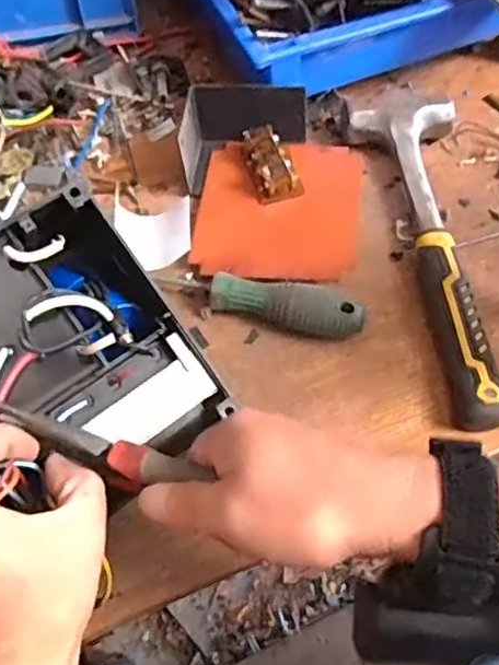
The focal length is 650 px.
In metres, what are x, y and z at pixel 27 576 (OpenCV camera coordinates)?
(-0.093, 0.104, 0.274)

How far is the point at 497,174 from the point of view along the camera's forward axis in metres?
0.543

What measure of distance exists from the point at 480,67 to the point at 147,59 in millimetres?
310

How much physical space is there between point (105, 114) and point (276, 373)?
28.1 centimetres

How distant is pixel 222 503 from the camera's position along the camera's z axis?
0.257 meters

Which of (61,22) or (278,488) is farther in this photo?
(61,22)

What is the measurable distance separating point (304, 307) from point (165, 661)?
0.776 metres

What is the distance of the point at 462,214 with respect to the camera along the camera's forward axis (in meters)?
0.521

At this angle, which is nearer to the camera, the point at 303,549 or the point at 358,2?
the point at 303,549

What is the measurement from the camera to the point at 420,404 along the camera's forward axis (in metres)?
0.434

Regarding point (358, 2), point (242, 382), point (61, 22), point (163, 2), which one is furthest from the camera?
point (163, 2)

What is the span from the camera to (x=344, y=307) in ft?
1.449

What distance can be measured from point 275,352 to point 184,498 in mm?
199

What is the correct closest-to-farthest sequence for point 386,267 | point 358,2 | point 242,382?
point 242,382 → point 386,267 → point 358,2

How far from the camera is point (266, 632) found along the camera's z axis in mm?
977

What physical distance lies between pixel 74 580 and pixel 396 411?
0.240 meters

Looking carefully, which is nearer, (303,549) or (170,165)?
(303,549)

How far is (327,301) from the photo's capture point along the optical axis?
444 mm

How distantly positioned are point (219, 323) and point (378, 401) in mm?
127

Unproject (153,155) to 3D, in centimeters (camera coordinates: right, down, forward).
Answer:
(-7.8, -14.7, 56.0)

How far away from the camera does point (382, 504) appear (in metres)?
0.242

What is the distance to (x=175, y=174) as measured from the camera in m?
0.552

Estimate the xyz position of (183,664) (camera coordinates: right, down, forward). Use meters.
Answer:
(-0.100, 0.518, 0.982)
